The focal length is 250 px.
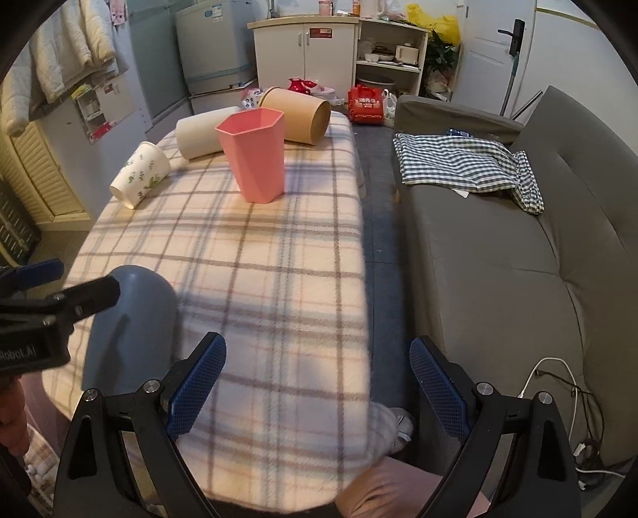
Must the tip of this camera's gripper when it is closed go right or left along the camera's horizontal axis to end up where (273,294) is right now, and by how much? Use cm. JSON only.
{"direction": "left", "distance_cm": 3.9}

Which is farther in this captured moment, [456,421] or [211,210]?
[211,210]

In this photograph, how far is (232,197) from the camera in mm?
276

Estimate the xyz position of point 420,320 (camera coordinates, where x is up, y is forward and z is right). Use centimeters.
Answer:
(-11.4, 48.9, 21.8)

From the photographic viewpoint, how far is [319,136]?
0.340 metres

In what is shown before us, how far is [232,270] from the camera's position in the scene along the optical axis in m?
0.218

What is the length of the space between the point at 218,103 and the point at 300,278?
6.384 ft

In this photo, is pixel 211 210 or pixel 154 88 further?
pixel 154 88

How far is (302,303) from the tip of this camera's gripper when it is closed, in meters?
0.072

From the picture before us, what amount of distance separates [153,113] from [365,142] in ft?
4.734

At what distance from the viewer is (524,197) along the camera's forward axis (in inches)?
22.48

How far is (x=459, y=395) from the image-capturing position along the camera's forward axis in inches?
2.61

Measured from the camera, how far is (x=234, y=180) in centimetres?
29.5

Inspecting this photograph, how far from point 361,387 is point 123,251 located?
30.0cm

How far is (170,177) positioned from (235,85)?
1.638 meters

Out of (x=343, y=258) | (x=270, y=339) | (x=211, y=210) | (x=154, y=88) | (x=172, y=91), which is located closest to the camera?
(x=270, y=339)

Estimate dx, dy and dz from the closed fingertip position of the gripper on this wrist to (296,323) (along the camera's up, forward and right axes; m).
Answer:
(-0.007, 0.060, -0.019)

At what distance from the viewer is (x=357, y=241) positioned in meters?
0.236

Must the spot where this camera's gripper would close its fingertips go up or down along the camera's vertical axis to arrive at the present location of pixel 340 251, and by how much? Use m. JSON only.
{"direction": "up", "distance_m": 0.052}

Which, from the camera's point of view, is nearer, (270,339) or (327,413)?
(327,413)

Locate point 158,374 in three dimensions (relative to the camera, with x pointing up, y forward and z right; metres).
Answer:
(-0.076, 0.136, -0.114)

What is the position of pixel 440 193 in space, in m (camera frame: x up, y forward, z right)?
(0.204, 0.592, 0.332)

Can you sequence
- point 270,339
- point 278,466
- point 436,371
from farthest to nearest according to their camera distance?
1. point 270,339
2. point 278,466
3. point 436,371

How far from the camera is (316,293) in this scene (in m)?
0.204

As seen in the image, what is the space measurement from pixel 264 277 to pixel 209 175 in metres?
0.198

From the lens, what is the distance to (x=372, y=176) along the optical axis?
44.43 inches

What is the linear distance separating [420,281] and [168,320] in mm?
493
